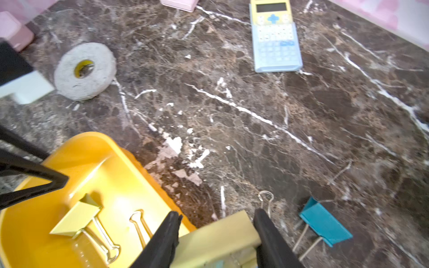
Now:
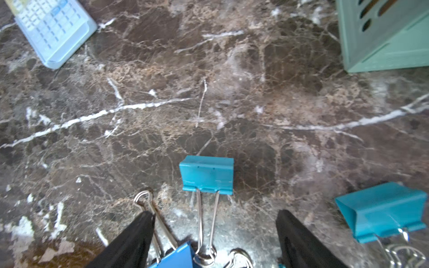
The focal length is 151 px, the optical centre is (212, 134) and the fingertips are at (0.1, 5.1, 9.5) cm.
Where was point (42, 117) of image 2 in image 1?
[227, 91]
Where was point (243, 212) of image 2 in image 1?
[327, 264]
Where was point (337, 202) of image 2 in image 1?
out of view
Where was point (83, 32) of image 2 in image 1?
[291, 68]
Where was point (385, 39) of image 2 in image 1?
out of view
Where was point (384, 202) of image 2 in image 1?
out of view
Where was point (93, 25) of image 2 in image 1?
[298, 68]
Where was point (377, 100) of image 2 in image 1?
out of view
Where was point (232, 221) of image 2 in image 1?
[316, 262]
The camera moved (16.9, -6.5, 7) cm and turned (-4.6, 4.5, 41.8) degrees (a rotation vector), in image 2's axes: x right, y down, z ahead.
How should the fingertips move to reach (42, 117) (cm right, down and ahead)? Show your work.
Match in image 1: (227, 91)
Lens distortion: small
With the camera's turn undone = (227, 91) rotated by (4.6, -4.5, -41.8) degrees = (179, 84)
Parallax in x = 179 - 42 = 137 px
Pixels from centre = 179 - 212 = -33 px
Depth = (focal length * move right - pixels from centre * move ahead) / parallax = (151 * 16.9 - (-33) * 7) / 137 = (2551.9 - (-231)) / 137 = 2782.9 / 137 = 20.3 cm
Right of the camera: about -23.0 cm
Down from the camera: about -2.1 cm
From the fingertips = (right, down, depth) - fingertips = (-23.0, -2.1, 20.3) - (0.1, 5.1, 9.5) = (-23.1, -7.2, 10.8) cm
Is that point where the fingertips would close? no
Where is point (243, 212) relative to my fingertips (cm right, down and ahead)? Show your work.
Match in image 1: (327, 264)
Lens distortion: small
With the camera's turn undone = (327, 264) rotated by (4.6, -4.5, -41.8) degrees = (352, 145)
Parallax in x = 352 - 243 = 109 px
Pixels from centre = 352 - 212 = 140 px
Depth = (focal length * move right - pixels from centre * move ahead) / parallax = (151 * 16.9 - 140 * 7) / 109 = (2551.9 - 980) / 109 = 1571.9 / 109 = 14.4 cm
Right of the camera: about 2.9 cm
Down from the camera: about 7.0 cm
From the fingertips = (right, down, depth) - fingertips = (2.9, 7.0, 14.4) - (0.1, 5.1, 9.5) = (2.8, 1.9, 4.9) cm
Is that point where the fingertips would close? no
